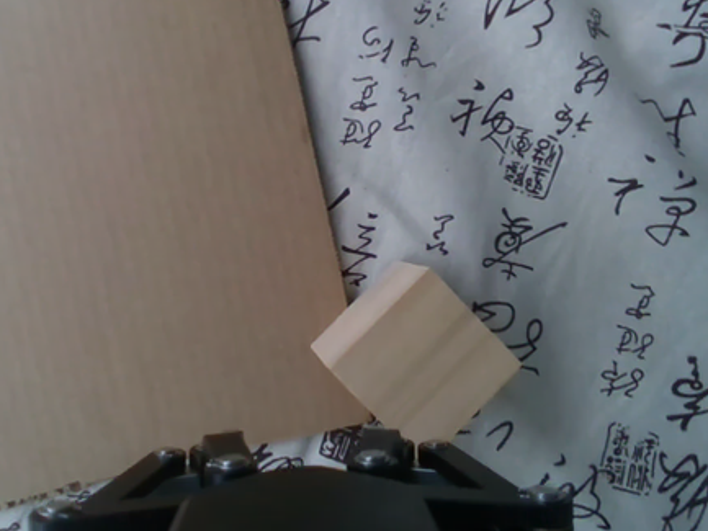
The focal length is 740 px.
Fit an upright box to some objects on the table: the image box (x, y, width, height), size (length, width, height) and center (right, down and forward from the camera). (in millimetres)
- wooden block: [312, 263, 208, 180], [66, 58, 62], [25, 38, 339] mm

